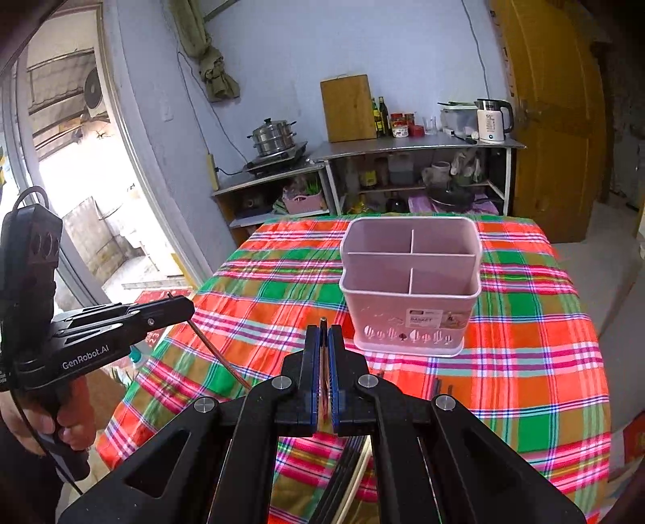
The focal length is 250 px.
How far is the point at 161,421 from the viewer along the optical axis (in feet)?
0.88

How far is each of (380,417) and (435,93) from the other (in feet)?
5.75

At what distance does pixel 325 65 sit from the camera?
1.20m

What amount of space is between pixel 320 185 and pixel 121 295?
2.62m

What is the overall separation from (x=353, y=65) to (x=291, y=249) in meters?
1.43

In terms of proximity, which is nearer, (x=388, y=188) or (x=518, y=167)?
(x=518, y=167)

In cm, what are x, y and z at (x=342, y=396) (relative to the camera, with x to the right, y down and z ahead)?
(0.7, 4.2, 7.4)

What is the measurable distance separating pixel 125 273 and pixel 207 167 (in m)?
2.41

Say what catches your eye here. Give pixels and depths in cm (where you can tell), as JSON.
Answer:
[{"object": "pink utensil holder", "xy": [411, 319], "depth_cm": 25.1}, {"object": "thin chopstick", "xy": [216, 352]}]

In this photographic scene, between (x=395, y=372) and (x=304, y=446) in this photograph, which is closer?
(x=304, y=446)

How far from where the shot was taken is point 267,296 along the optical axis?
442mm

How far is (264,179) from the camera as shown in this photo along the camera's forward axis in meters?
1.29

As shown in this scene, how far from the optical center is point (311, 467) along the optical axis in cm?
20.6

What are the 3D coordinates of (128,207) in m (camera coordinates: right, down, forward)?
(-1.855, -0.610, 1.806)

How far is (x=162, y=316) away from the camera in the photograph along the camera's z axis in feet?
0.49

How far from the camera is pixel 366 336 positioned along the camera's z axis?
303 millimetres

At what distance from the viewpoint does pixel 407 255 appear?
0.829ft

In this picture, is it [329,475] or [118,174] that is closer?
[329,475]
